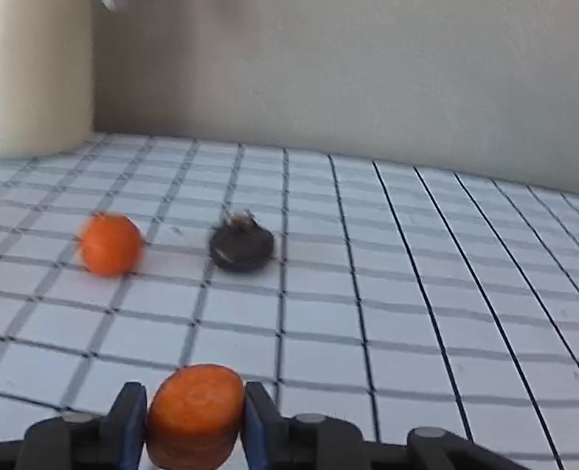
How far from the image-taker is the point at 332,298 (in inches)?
13.61

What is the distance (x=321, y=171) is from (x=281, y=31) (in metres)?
0.165

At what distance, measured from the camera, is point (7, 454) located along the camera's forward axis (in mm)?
78

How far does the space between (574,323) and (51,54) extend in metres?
0.491

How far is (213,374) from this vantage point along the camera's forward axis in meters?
0.137

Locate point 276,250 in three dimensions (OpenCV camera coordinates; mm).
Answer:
(-9, 11, 391)

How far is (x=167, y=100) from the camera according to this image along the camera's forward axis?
23.95 inches

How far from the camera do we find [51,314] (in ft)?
0.944

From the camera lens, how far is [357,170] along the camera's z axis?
568 mm

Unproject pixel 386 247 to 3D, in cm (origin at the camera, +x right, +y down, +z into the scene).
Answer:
(7.5, 0.9, 42.0)

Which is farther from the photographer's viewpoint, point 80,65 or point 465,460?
point 80,65

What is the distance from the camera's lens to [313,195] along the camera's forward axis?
491mm

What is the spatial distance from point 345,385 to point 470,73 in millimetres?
450

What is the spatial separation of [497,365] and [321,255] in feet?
0.486

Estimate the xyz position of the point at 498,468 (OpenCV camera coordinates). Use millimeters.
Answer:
(35, 36, 78)

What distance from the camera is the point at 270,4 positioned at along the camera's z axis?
56.4cm

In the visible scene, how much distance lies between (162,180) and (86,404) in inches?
10.98

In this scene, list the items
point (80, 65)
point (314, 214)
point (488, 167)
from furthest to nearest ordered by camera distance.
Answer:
point (488, 167)
point (80, 65)
point (314, 214)

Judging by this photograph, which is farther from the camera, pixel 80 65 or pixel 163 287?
pixel 80 65

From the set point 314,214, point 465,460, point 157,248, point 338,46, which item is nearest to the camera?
point 465,460

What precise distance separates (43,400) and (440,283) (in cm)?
27.2

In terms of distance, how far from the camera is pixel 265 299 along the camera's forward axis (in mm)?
335
